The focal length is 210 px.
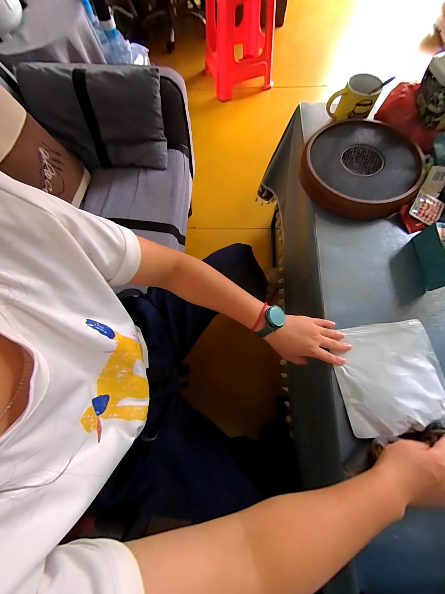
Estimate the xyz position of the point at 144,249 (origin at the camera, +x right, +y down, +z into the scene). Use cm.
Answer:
(-12.5, -7.6, 33.5)

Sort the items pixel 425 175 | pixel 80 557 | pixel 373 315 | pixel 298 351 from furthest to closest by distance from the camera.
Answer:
pixel 425 175
pixel 373 315
pixel 298 351
pixel 80 557

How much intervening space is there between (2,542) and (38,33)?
162.4 cm

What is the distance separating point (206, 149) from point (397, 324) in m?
1.686

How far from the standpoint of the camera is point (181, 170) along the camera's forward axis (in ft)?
2.780

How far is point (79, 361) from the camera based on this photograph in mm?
248

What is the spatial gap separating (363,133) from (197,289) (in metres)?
0.582

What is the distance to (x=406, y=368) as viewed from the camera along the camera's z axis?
0.381 m

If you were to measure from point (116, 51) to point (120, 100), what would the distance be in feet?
2.104

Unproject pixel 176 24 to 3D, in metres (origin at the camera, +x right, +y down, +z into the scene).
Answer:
(-0.396, -2.324, 1.772)

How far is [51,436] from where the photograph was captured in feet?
0.630

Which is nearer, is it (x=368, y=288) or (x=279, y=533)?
(x=279, y=533)

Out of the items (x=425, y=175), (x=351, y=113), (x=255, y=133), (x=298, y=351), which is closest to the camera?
(x=298, y=351)

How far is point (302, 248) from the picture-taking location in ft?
1.820

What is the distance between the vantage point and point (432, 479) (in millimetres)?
282

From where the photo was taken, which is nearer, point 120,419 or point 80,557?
point 80,557

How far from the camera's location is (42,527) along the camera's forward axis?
15.4cm

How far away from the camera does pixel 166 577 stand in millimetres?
196

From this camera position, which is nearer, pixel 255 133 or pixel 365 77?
pixel 365 77

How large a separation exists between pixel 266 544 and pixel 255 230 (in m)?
1.115

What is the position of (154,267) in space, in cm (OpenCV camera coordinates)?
(-11.2, -4.9, 34.4)

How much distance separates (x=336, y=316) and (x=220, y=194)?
4.987 ft

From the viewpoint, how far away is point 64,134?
754 millimetres
